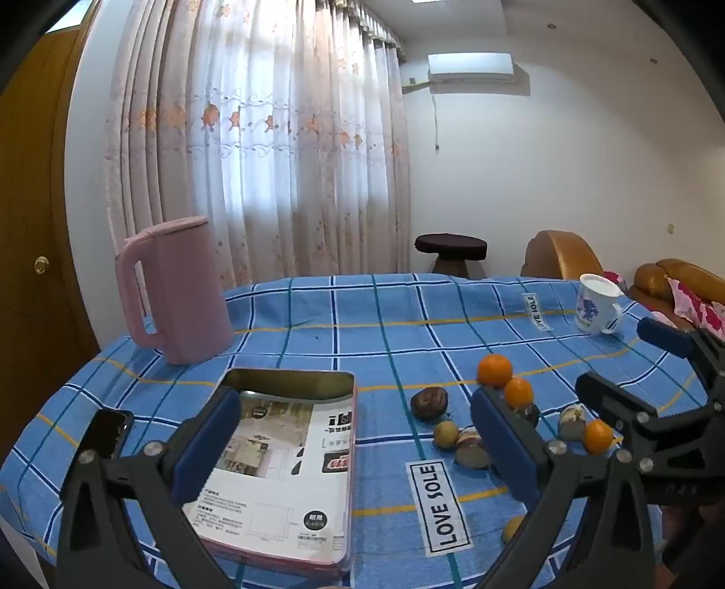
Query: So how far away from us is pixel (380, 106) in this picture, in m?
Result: 1.79 m
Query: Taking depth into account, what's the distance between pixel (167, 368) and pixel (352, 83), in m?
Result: 2.00 m
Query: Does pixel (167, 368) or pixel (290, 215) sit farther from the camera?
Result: pixel (290, 215)
